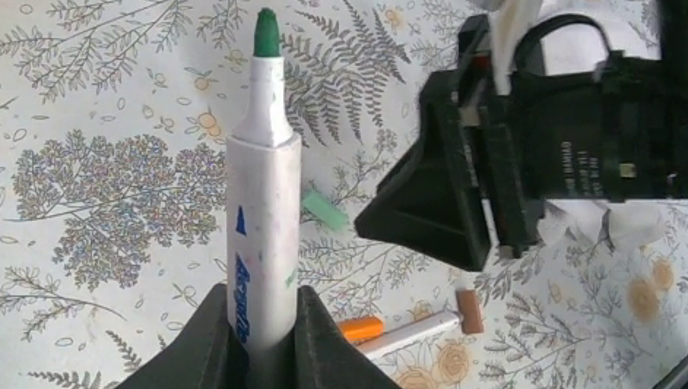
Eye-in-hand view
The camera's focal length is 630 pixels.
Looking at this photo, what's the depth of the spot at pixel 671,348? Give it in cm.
56.8 cm

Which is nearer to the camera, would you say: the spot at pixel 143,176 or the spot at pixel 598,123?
the spot at pixel 598,123

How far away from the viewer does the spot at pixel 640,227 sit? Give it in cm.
53.4 cm

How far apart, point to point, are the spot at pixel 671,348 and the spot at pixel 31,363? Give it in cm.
51.6 cm

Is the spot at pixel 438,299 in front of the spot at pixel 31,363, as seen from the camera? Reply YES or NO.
NO

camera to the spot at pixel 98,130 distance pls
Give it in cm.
34.1 cm

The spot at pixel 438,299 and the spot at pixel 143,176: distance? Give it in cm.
21.8 cm

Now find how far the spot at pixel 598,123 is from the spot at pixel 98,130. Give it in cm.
25.1 cm

